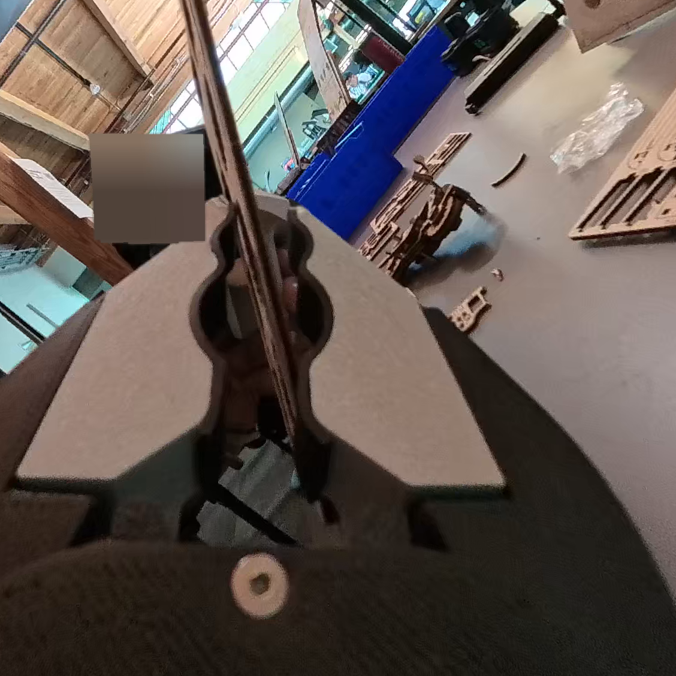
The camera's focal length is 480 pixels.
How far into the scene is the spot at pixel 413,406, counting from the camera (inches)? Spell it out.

three inches

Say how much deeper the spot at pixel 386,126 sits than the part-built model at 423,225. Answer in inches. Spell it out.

twenty-four inches

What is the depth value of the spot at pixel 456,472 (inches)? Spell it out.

three inches

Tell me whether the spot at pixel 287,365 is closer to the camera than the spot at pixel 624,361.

yes

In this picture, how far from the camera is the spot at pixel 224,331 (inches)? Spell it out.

ten inches

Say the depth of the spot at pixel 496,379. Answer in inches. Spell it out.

three inches

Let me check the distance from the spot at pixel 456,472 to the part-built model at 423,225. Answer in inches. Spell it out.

fourteen inches

